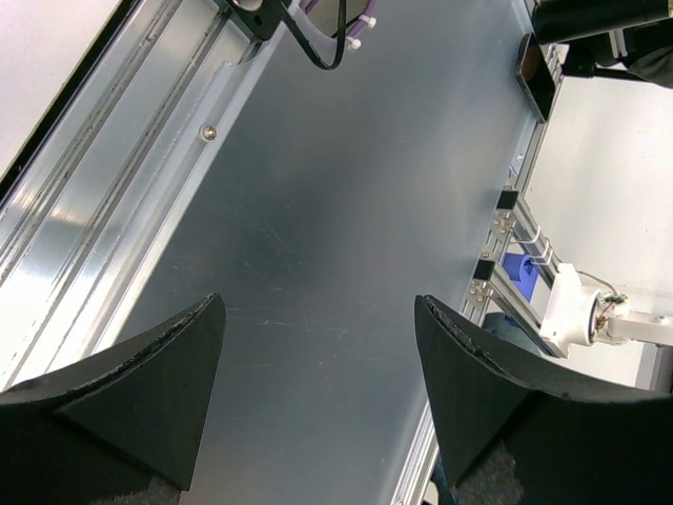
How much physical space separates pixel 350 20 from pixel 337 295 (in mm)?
255

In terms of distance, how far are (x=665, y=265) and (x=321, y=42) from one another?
2166mm

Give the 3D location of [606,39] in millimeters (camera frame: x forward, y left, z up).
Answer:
(1086, -722, 578)

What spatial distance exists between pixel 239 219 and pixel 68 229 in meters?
0.115

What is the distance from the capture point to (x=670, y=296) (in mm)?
1827

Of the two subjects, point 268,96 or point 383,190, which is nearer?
point 268,96

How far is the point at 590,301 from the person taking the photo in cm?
74.0

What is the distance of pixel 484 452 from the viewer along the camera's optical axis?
0.081 m

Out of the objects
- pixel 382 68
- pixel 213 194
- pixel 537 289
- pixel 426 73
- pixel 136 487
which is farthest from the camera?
pixel 537 289

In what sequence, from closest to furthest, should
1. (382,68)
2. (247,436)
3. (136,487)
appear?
1. (136,487)
2. (247,436)
3. (382,68)

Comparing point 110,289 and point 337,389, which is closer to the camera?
point 110,289

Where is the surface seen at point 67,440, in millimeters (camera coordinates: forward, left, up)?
(63, 41, -28)

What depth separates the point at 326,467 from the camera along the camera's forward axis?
429mm

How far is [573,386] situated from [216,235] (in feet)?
0.898

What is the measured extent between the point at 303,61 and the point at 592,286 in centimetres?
70.4

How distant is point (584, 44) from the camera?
1204 mm

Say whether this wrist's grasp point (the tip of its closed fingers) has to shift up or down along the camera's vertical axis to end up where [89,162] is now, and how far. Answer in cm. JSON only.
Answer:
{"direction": "up", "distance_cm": 7.3}

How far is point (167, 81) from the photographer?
0.884 feet

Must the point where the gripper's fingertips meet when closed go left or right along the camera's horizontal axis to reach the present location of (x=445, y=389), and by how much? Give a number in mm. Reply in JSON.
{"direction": "right", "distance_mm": 34}

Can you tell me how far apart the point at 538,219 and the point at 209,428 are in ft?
7.610

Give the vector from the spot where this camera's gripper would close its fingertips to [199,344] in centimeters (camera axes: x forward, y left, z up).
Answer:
(-2.8, 3.5, -0.9)

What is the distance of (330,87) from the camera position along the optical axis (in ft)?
1.205

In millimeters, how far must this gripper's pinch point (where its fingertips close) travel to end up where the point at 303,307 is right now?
231

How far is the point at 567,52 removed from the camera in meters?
1.274

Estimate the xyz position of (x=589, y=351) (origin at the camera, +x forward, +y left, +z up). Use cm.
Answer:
(200.8, -125.1, -46.4)

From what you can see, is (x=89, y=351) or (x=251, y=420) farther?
(x=251, y=420)

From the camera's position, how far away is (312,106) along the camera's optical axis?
0.357 meters
